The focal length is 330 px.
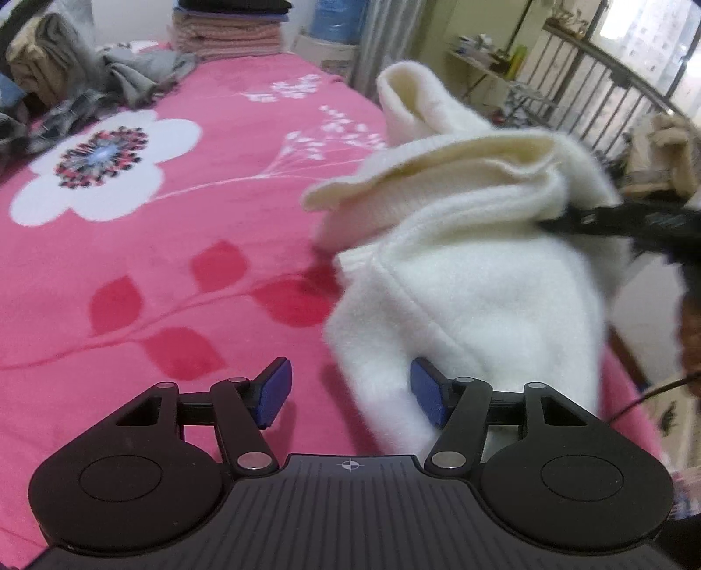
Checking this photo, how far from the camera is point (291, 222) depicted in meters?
0.283

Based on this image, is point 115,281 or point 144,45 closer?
point 115,281

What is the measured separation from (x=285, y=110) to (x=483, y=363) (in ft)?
1.363

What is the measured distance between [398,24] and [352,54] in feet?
1.046

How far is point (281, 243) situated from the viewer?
0.880 ft

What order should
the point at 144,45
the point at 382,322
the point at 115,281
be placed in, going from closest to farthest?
the point at 382,322, the point at 115,281, the point at 144,45

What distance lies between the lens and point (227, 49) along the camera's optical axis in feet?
1.686

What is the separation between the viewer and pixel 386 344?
0.142 meters

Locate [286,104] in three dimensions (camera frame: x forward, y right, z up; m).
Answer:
(0.414, -0.094, 0.266)

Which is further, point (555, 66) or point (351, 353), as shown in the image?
point (555, 66)

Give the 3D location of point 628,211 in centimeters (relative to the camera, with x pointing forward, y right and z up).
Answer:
(12.8, 15.3, 4.3)

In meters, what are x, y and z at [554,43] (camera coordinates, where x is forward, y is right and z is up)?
(1.808, 1.759, 2.123)

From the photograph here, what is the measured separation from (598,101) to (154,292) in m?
3.101

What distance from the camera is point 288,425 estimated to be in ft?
0.610

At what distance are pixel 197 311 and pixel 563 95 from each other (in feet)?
10.300

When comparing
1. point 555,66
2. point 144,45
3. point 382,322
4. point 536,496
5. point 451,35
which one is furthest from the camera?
point 555,66

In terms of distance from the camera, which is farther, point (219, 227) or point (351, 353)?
point (219, 227)

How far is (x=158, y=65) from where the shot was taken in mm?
371

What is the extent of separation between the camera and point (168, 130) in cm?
33.3

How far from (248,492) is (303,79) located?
23.78 inches

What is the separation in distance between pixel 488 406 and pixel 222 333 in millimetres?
180

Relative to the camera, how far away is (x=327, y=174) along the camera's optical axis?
1.102 ft

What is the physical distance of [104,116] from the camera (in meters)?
0.329
